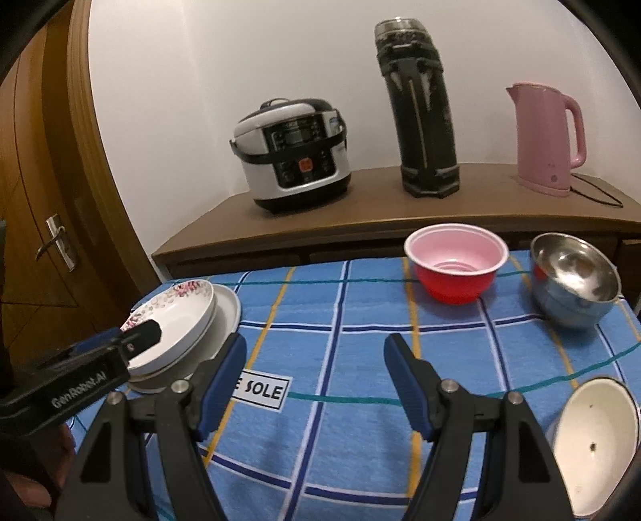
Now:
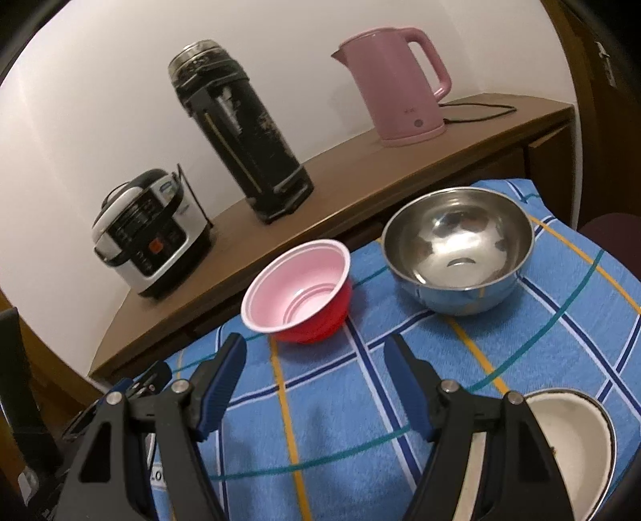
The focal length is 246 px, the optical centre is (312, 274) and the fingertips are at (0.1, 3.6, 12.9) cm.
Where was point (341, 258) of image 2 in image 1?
[497, 251]
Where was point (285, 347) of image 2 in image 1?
[422, 298]
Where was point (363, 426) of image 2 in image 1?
[483, 381]
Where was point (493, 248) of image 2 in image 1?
[590, 292]
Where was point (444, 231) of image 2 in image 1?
[564, 265]
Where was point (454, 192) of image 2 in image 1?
[581, 242]
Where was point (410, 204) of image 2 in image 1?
[550, 234]
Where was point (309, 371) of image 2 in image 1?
[442, 324]
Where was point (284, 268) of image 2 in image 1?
[445, 234]
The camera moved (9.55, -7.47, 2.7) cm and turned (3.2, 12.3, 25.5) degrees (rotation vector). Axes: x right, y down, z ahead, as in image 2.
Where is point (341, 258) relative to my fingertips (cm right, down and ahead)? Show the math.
Same point in image 1: (497, 251)
Lens distortion: too large to triangulate
Depth ≈ 22.8 cm
Right of the camera = (x - centre x) × depth / focal length = (341 - 312) × 22.8 / 246 = 2.7 cm
Down from the camera = (y - centre y) × depth / focal length = (258 - 274) × 22.8 / 246 = -1.5 cm
Offset = (right, down, depth) - fingertips = (2.7, -1.5, 22.8) - (0.1, 3.6, 12.9) = (2.6, -5.1, 9.9) cm
Between the fingers? no
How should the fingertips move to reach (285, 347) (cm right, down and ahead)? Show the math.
Same point in image 1: (422, 298)
Lens distortion: too large to triangulate
Depth ≈ 23.9 cm
Right of the camera ≈ -2.7 cm
Down from the camera ≈ 7.4 cm
Offset = (right, down, depth) - fingertips = (-2.7, 7.4, 23.9) - (0.1, 3.6, 12.9) = (-2.8, 3.8, 11.0) cm
Between the fingers? no
